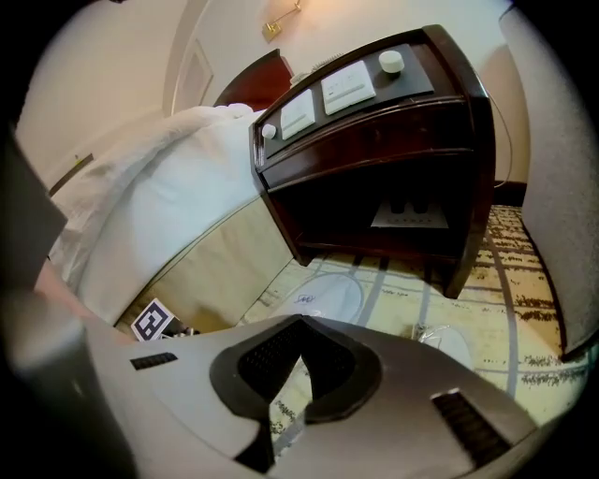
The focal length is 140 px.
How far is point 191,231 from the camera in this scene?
309 mm

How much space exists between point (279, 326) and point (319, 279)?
0.379 m

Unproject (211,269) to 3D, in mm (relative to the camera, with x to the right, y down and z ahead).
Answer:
(-248, 75, 351)

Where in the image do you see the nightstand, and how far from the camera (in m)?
(374,140), 0.172 m

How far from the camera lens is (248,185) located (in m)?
0.414

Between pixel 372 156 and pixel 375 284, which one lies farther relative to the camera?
pixel 375 284

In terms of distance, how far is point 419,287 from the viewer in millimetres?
280

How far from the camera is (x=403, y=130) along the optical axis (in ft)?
0.452

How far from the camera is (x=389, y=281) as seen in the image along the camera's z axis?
338 millimetres

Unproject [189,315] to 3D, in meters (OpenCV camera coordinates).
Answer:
(-0.307, 0.202, 0.307)

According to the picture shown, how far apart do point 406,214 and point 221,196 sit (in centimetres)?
52.4

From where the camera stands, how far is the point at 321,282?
0.441 metres

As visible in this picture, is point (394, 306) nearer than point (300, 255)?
Yes

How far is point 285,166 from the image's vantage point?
30.5 centimetres

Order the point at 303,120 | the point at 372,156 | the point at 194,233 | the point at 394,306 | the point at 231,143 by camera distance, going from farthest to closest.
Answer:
the point at 231,143, the point at 194,233, the point at 394,306, the point at 303,120, the point at 372,156

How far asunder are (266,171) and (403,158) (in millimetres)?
318

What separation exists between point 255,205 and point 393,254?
40.9cm

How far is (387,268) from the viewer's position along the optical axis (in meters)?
0.371
